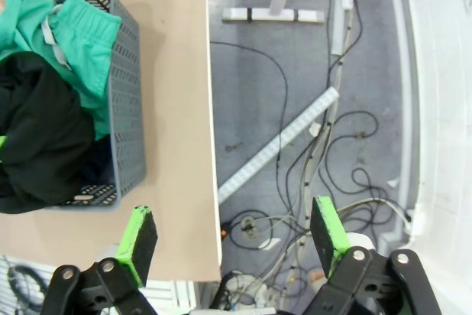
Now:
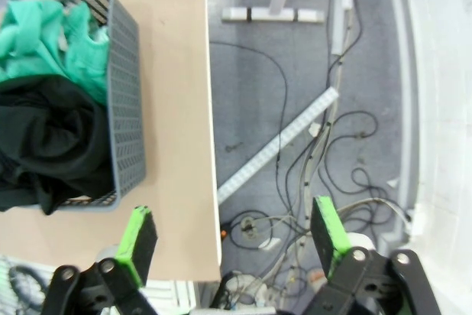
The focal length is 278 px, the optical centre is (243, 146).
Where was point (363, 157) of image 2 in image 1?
[364, 157]
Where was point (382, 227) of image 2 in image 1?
[382, 227]
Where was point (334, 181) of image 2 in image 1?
[334, 181]
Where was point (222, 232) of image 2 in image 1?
[222, 232]
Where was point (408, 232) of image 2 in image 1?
[408, 232]
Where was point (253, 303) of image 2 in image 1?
[253, 303]
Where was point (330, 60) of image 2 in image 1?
[330, 60]
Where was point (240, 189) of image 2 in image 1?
[240, 189]
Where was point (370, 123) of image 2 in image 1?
[371, 123]
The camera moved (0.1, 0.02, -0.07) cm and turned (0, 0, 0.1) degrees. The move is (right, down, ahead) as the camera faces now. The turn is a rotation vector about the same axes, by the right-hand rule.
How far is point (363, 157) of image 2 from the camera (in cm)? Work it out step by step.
Match in image 1: (364, 157)
Lens distortion: too large to triangulate
Estimated depth ≈ 114.4 cm
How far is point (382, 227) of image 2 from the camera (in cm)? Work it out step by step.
Match in image 1: (382, 227)
Lens distortion: too large to triangulate
Estimated depth ≈ 116.1 cm
